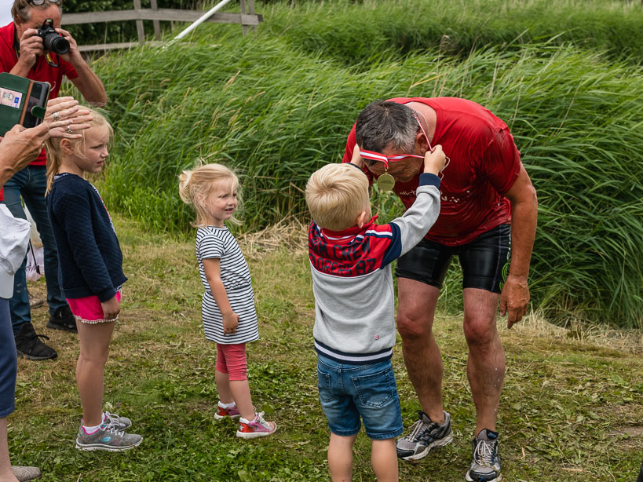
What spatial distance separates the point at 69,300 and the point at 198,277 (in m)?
3.07

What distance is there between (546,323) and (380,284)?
3630 mm

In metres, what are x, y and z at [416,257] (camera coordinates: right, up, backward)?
(0.40, -0.07, -3.33)

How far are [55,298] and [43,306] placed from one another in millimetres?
566

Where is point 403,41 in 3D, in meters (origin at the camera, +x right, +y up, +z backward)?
(1.78, 4.32, -17.18)

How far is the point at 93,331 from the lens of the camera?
324cm

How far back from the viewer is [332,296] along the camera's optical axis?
8.95ft

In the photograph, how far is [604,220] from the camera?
6.34 meters

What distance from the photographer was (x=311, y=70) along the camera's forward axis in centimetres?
909

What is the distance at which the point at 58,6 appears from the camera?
14.9 feet

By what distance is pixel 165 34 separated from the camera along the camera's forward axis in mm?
12924

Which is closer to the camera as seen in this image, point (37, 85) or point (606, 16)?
point (37, 85)

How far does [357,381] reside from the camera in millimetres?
2705

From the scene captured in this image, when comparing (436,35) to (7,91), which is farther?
(436,35)

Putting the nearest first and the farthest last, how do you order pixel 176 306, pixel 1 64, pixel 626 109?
1. pixel 1 64
2. pixel 176 306
3. pixel 626 109

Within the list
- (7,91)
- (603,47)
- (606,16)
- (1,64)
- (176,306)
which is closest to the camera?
(7,91)

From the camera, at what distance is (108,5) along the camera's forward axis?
1828cm

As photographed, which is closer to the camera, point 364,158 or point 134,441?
point 364,158

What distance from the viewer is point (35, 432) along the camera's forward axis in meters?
3.62

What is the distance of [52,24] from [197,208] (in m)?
1.61

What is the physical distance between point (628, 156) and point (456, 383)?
3.23 meters

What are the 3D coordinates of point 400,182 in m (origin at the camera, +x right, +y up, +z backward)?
(0.31, 0.23, -3.06)

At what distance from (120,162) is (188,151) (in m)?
0.97
